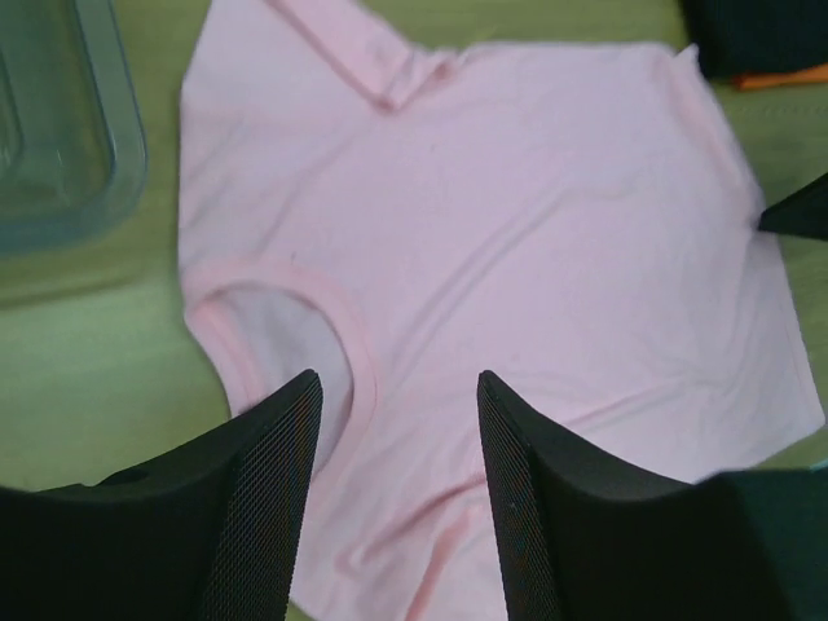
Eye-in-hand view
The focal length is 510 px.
What left-right shift would put the TCP in line with the pink t-shirt seen at column 412, row 219?
Answer: 0.2 centimeters right.
If the hand keeps moving straight where it points, how far until the fingertips are level with the pink t-shirt seen at column 412, row 219?
A) 45.8 centimeters
B) 21.6 centimeters
Answer: B
